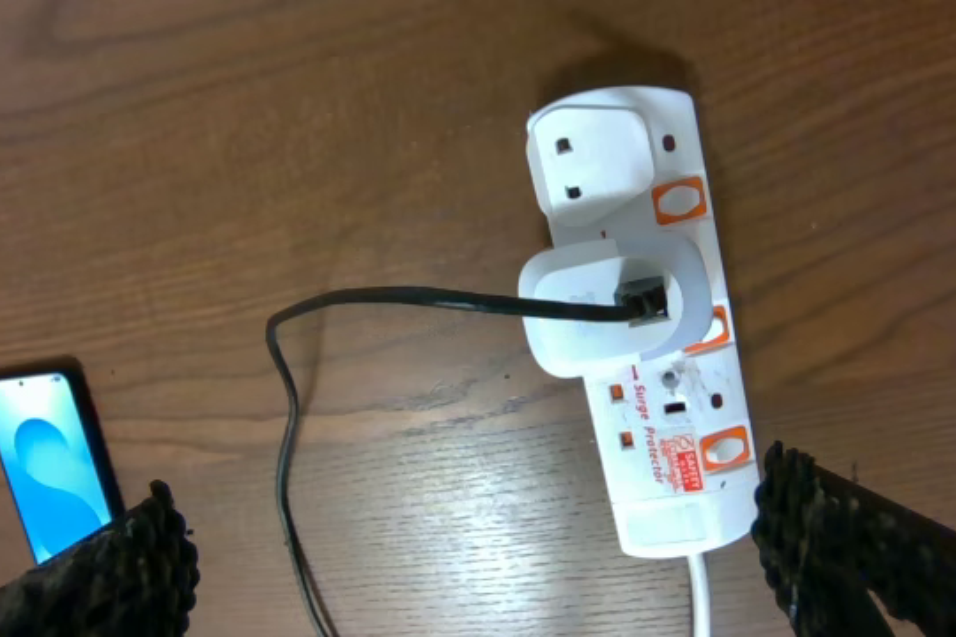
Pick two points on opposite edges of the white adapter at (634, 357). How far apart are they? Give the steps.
Real span: about 20.4 cm
Opposite edges: (587, 92), (671, 557)
Span in pixels = sqrt((671 - 587)^2 + (557 - 92)^2) = 473 px
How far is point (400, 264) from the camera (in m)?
0.284
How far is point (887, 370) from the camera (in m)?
0.248
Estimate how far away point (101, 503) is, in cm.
34.8
